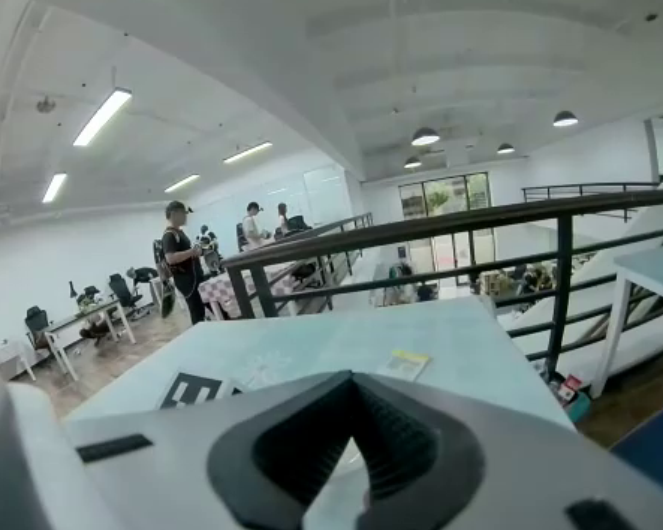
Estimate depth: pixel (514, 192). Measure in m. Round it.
4.83 metres

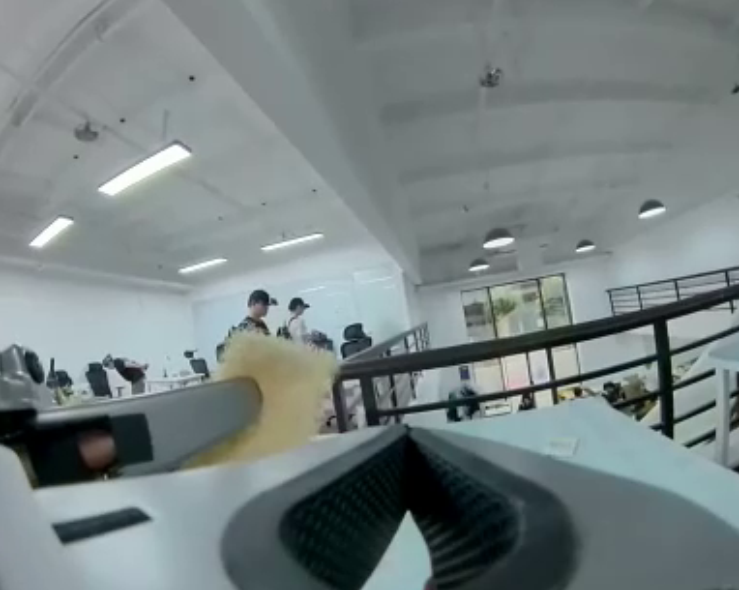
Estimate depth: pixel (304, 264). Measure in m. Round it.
5.71 metres

